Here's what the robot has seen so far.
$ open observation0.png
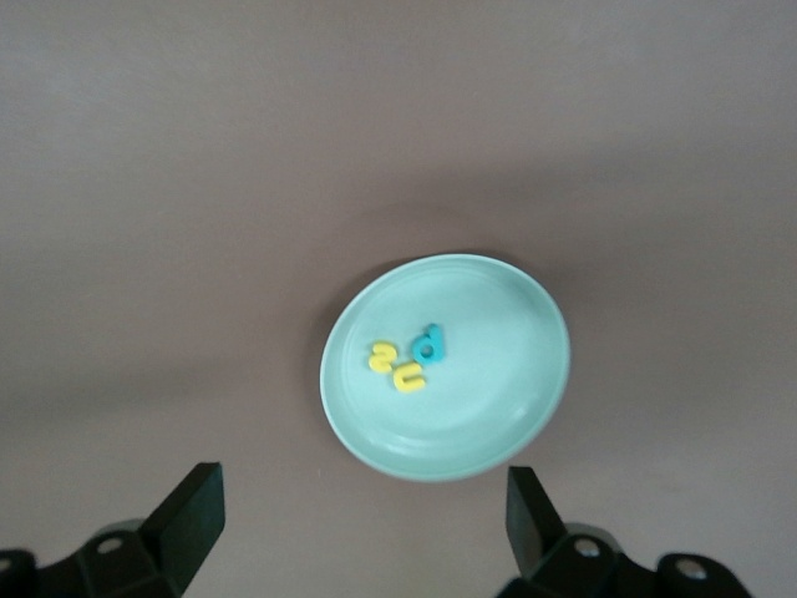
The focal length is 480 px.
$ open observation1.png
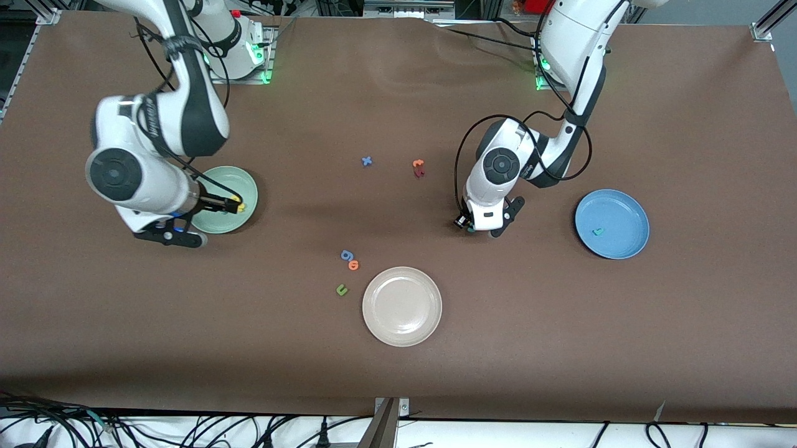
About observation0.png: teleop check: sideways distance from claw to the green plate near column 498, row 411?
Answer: 9.7cm right
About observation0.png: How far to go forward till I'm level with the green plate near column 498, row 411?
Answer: Approximately 24.8cm
